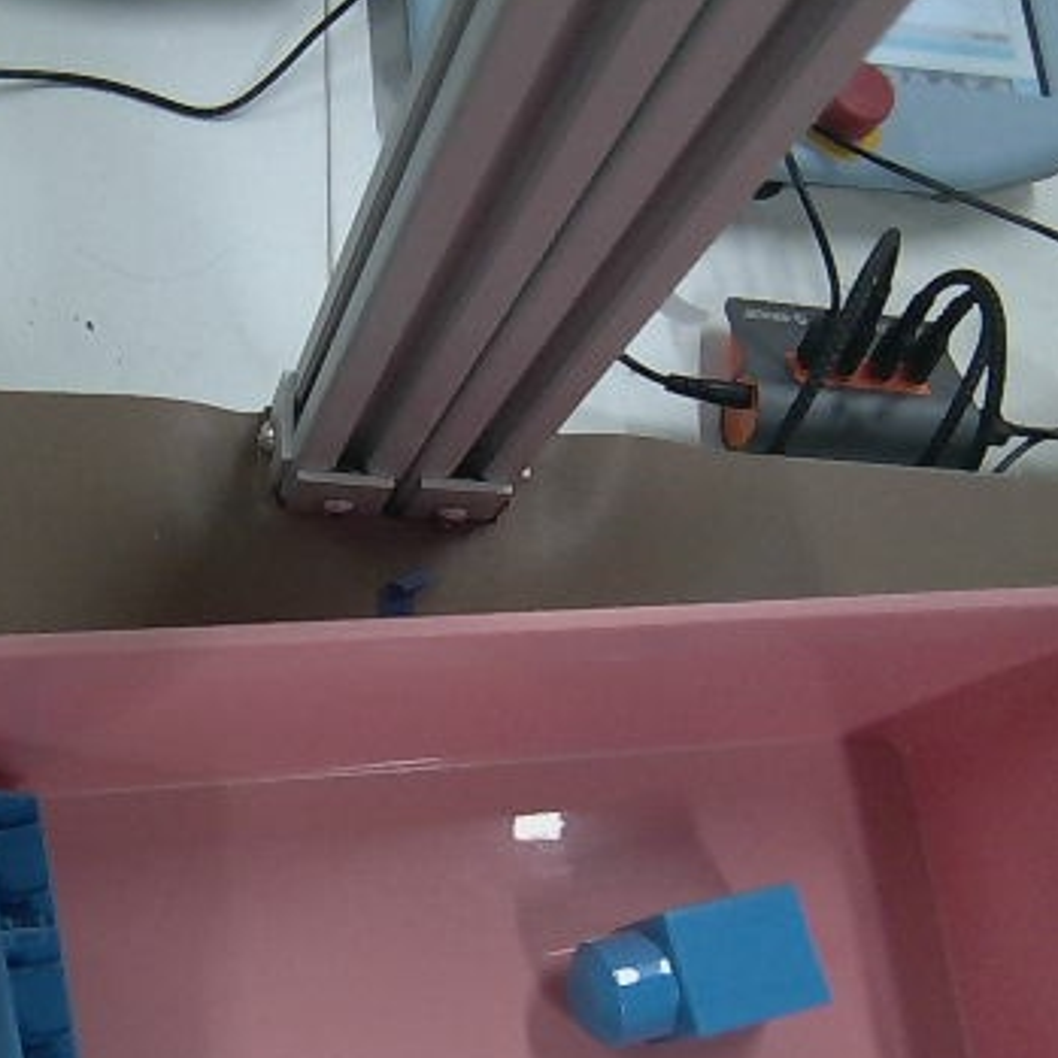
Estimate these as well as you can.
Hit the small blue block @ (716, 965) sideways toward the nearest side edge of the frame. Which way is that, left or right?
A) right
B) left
A)
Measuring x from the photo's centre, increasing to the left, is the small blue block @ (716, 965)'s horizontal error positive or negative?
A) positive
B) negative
B)
